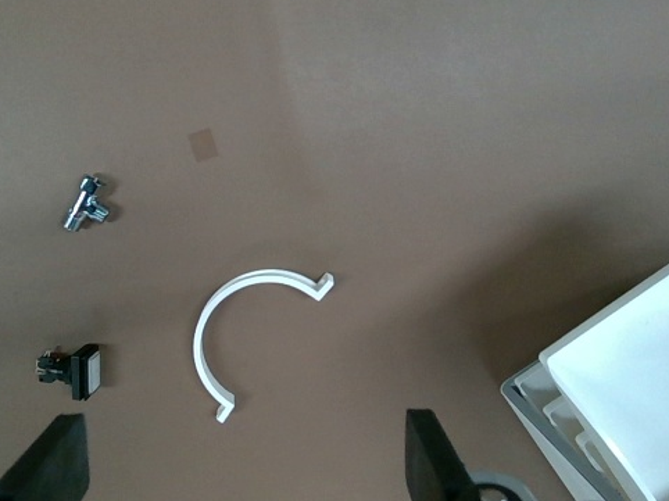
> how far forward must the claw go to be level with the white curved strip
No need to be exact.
40 cm
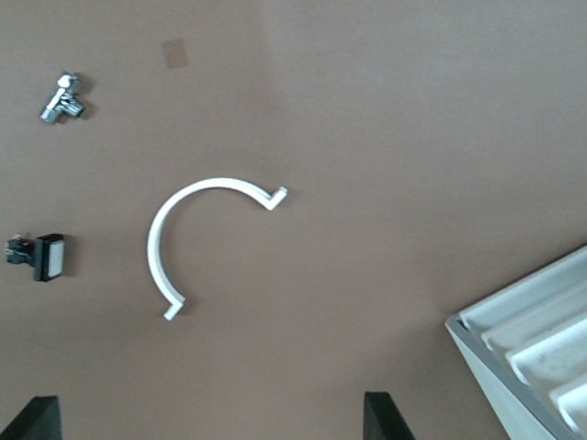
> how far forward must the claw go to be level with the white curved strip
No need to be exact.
40 cm
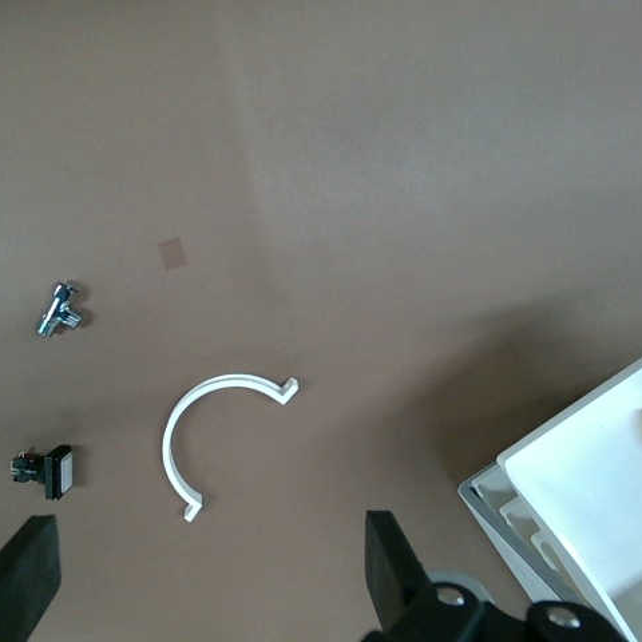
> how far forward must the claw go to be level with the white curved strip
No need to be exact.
40 cm
